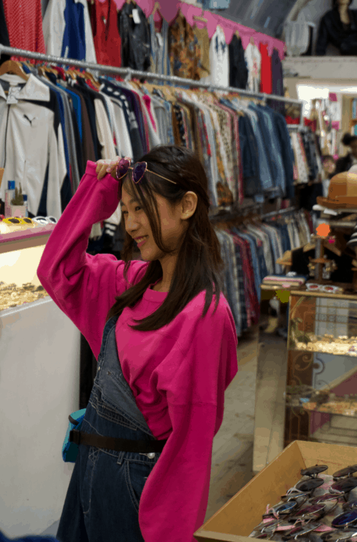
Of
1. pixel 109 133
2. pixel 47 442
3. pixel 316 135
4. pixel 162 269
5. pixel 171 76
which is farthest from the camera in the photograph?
pixel 316 135

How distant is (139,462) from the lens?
4.39 feet

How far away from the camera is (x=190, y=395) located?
49.3 inches

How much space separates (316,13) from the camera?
849 cm

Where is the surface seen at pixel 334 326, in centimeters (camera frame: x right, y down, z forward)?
(74, 27, 284)

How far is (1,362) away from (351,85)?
7.47 m

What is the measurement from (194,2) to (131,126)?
2246mm

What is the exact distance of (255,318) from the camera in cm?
578

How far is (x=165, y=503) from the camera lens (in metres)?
1.25

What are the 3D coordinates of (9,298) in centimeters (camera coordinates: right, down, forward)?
(-62, 10, 220)

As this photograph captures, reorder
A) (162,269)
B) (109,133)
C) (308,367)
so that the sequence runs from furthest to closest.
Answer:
1. (109,133)
2. (308,367)
3. (162,269)

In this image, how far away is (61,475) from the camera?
7.97ft

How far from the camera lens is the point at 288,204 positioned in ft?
25.4

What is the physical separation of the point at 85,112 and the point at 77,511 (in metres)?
2.68

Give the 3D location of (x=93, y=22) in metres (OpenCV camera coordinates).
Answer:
(-0.59, -1.75, 4.18)

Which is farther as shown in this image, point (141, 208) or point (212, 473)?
point (212, 473)

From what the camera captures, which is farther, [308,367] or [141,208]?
[308,367]

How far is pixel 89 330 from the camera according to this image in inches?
61.8

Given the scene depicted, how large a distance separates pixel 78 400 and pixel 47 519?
47 cm

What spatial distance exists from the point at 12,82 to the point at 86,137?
1.73 feet

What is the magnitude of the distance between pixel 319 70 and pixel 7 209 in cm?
654

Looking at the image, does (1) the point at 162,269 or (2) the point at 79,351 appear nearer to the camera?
(1) the point at 162,269

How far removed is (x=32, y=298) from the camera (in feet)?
7.50
